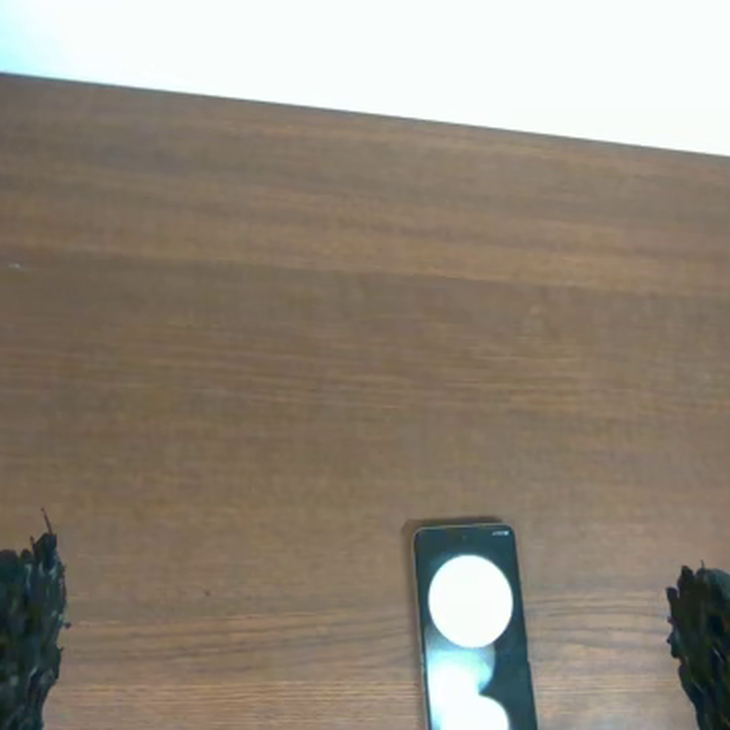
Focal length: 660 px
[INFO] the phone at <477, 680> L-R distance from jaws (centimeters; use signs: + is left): -6.0
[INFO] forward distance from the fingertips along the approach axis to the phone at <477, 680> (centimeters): 21.5
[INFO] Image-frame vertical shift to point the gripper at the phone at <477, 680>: down
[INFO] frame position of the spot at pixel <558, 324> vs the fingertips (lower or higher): higher
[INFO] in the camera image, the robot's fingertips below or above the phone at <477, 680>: above
